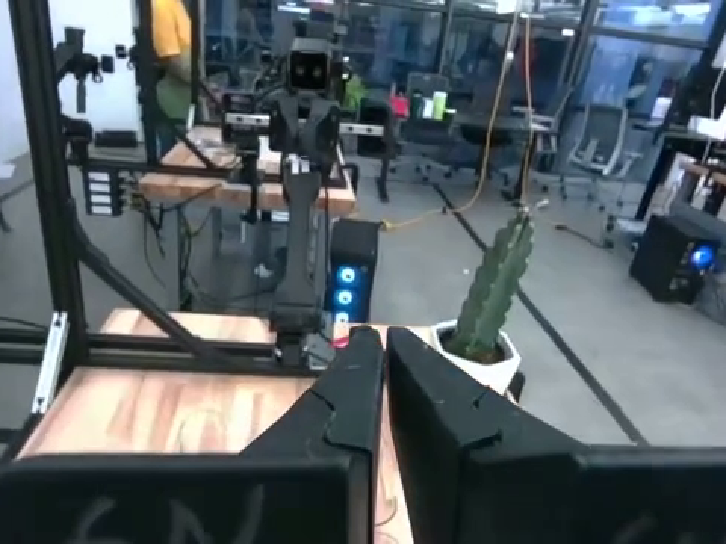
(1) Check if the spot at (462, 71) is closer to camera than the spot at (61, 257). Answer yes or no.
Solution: No
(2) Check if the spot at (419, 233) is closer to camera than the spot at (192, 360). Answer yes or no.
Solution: No
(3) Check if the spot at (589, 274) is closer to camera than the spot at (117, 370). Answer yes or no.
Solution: No
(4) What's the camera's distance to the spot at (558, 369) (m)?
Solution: 2.49
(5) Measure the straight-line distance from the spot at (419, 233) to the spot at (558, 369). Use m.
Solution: 1.71
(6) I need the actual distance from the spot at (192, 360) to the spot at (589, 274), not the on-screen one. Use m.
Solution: 3.36
